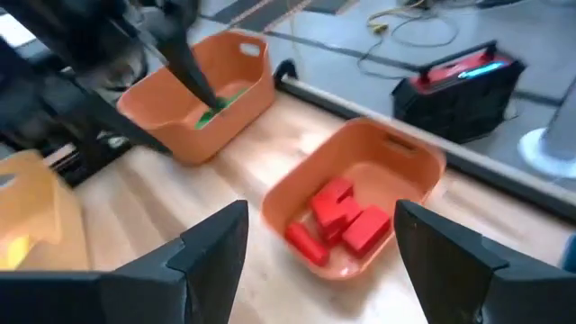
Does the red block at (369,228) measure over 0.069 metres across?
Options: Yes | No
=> No
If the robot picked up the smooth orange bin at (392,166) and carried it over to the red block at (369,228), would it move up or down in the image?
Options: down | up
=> down
